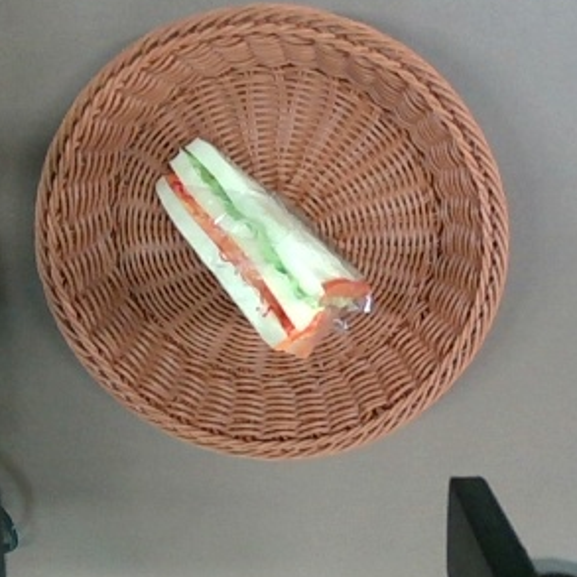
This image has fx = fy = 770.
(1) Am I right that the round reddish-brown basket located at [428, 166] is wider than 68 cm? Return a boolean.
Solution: False
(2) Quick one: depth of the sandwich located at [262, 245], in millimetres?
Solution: 433 mm
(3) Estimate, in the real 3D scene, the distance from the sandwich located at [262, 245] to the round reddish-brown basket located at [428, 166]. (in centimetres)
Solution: 13.3 cm
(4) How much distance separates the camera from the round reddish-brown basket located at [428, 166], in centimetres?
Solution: 50.1 cm
